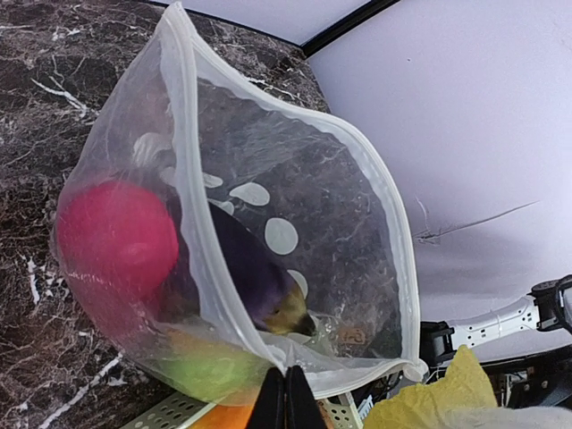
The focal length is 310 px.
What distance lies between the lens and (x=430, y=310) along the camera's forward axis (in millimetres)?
741

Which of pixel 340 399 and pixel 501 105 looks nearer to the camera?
pixel 340 399

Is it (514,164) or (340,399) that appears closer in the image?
(340,399)

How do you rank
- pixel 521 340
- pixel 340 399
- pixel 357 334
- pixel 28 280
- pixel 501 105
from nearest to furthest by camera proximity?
1. pixel 357 334
2. pixel 28 280
3. pixel 340 399
4. pixel 501 105
5. pixel 521 340

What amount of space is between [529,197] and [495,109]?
0.215m

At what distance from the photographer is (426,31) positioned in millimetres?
598

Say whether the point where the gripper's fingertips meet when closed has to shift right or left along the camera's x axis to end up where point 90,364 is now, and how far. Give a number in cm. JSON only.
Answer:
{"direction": "left", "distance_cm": 17.6}

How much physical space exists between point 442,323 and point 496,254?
0.260 m

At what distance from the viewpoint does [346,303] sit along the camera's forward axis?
19.2 centimetres

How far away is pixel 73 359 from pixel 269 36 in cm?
71.6

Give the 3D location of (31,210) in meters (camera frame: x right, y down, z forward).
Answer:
(-0.230, -0.005, 0.222)

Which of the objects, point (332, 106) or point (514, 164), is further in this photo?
point (332, 106)

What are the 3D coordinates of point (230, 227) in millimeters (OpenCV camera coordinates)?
(-33, 8, 206)

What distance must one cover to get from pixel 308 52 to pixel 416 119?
35.7 centimetres

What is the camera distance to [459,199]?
2.123 ft

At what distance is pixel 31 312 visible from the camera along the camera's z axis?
0.652ft

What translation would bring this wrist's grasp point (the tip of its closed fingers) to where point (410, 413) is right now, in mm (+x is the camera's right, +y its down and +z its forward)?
(112, 117, 118)

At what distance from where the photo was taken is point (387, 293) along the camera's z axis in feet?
0.562

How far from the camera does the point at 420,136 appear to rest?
0.677 meters

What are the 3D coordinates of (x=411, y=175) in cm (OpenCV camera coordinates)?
(33.3, -10.0, 71.3)

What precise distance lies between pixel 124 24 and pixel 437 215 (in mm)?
759

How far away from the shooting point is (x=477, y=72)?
1.811 ft

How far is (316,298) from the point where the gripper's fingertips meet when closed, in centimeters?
11.8

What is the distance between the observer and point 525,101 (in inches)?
19.55

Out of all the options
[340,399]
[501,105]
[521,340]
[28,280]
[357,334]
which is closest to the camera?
[357,334]

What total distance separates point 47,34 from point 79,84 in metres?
0.091

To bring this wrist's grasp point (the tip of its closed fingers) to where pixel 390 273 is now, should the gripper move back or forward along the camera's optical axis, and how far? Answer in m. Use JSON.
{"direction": "forward", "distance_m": 0.077}
